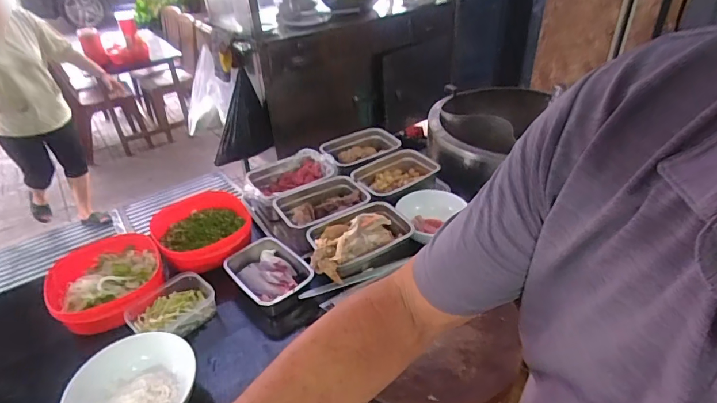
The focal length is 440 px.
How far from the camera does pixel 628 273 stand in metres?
0.239

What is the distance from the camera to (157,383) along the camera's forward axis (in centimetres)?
71.1

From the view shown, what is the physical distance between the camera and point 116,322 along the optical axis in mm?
827

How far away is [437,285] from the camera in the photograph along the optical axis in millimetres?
359

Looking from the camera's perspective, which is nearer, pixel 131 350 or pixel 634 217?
pixel 634 217

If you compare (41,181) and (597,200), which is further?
(41,181)

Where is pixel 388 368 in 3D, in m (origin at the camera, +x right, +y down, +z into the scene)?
(0.027, 0.150, 0.396)

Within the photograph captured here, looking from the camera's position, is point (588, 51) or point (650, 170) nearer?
point (650, 170)

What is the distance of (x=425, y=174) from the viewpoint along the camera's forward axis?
113.6 cm

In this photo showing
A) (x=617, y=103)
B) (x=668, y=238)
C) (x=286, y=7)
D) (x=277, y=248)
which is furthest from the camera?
(x=286, y=7)

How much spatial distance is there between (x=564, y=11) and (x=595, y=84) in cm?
133.8

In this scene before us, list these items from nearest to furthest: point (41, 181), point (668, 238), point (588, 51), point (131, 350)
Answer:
point (668, 238), point (131, 350), point (588, 51), point (41, 181)

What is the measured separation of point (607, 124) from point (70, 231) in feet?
8.746

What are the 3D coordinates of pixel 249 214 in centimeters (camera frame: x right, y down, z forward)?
(-27.5, 3.3, 111.5)

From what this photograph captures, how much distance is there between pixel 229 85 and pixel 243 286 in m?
1.229

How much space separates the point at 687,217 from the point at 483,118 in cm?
107.0

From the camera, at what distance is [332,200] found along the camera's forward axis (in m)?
1.061

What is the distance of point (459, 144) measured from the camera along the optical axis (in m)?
1.145

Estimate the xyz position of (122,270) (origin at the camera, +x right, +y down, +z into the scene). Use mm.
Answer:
(-501, 146, 938)

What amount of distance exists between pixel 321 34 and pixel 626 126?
182.7cm

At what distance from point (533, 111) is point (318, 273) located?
34.54 inches

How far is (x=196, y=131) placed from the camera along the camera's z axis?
7.193 ft

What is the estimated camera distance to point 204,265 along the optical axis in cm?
93.4
